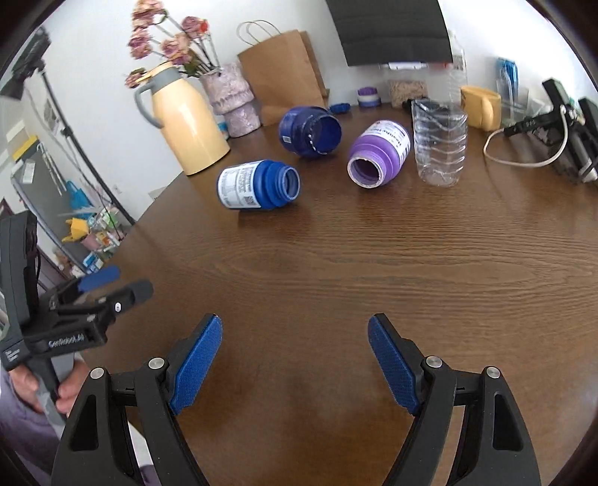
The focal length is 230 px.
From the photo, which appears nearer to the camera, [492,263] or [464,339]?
[464,339]

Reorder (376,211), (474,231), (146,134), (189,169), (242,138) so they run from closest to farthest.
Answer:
(474,231) → (376,211) → (189,169) → (242,138) → (146,134)

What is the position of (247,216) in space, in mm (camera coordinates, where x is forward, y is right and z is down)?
(304, -66, -50)

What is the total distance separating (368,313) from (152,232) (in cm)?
42.0

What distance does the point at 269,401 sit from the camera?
0.464 ft

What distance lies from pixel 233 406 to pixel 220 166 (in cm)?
49.0

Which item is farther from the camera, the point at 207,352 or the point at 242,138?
the point at 242,138

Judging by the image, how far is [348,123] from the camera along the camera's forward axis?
440 millimetres

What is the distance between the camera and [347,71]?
473 mm

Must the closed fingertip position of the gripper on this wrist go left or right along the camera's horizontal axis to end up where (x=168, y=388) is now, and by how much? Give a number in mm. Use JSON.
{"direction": "left", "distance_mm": 45}

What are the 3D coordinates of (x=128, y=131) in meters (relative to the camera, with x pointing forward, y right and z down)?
(0.831, -0.869, -0.634)

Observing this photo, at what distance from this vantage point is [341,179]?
292 mm

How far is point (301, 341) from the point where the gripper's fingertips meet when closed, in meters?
0.050

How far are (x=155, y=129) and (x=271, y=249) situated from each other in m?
1.008

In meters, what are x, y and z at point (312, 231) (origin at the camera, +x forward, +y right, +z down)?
(0.243, 0.017, -0.022)

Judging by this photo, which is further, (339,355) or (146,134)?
(146,134)

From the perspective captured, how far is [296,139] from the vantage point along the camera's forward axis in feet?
1.022

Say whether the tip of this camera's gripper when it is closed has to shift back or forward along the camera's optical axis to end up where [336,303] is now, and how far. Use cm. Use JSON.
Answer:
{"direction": "forward", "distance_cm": 5.0}

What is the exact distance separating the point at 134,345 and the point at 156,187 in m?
1.206

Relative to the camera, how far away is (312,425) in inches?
4.77

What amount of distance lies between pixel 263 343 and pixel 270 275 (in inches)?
2.72

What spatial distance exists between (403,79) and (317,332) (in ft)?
2.096

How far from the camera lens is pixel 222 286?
23.3 cm

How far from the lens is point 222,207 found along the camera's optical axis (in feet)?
1.135

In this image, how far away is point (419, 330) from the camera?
0.141 meters

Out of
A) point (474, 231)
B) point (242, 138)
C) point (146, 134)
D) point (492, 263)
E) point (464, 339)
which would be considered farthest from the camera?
point (146, 134)

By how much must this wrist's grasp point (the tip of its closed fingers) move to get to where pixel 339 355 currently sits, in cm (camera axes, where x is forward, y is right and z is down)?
(2.1, 3.0, 3.7)
